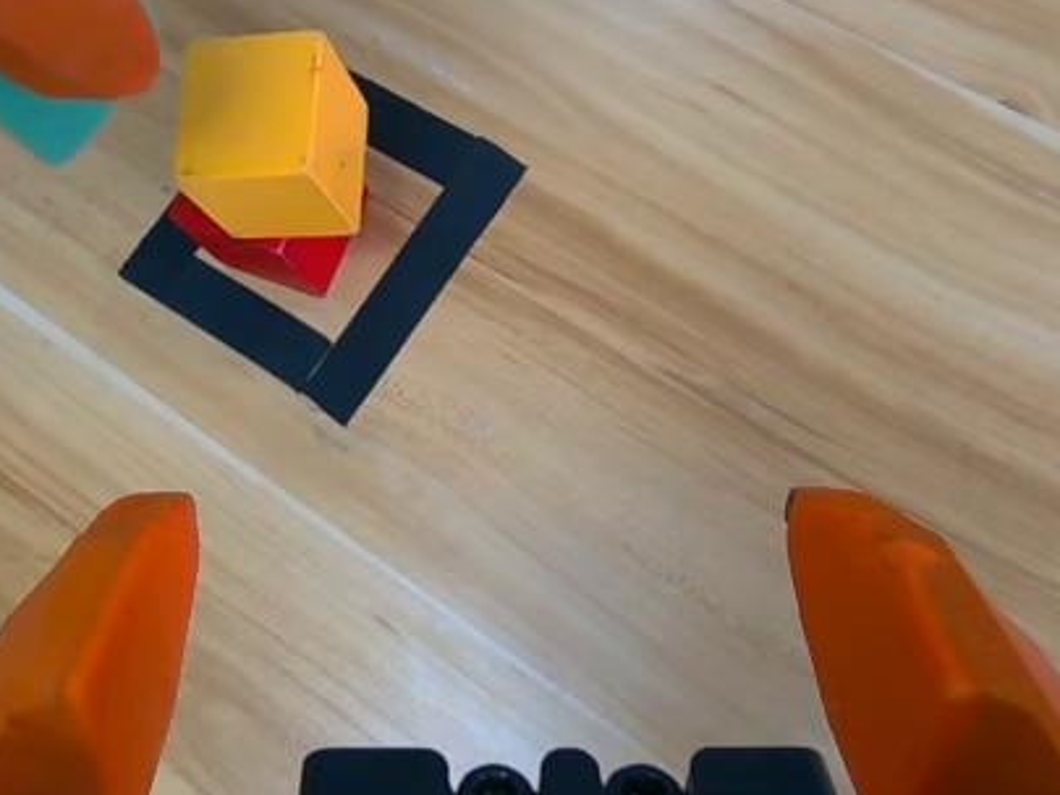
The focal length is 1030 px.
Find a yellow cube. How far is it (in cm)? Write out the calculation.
Position in the image: (270, 152)
Opposite edges: (269, 35), (269, 236)
Size in the image = 236 - 35 = 201 px
True size ≈ 5.3 cm
Depth = focal length * true size / size in the image = 1030 * 5.3 / 201 = 27.2 cm
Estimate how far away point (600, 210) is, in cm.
32.3
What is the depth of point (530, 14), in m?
0.340
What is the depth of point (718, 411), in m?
0.304
